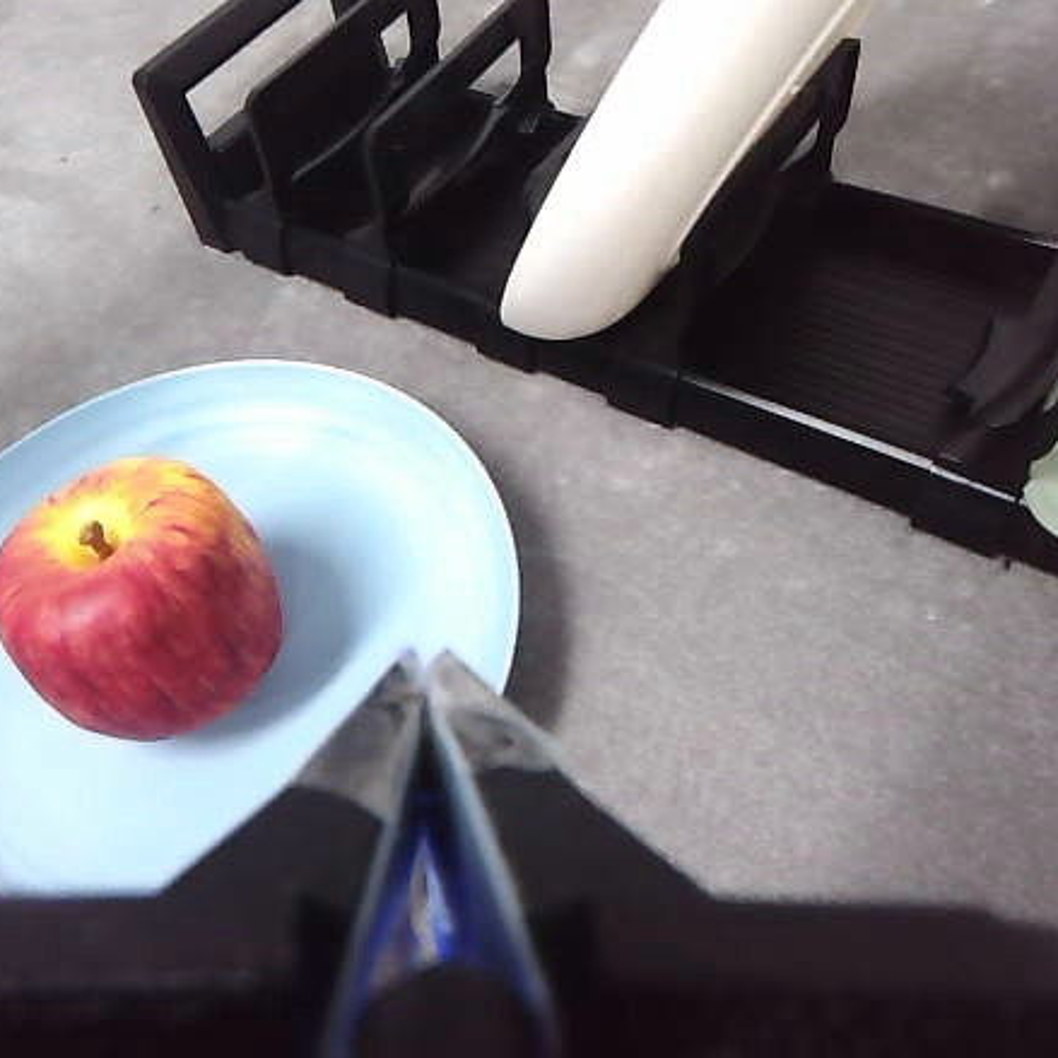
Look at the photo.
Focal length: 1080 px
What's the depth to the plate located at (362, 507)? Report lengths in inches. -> ~13.7 in.
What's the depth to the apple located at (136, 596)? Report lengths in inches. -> ~10.4 in.
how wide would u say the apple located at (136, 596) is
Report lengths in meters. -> ~0.068 m.
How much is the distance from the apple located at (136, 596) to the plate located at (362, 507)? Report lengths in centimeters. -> ~10.1 cm.
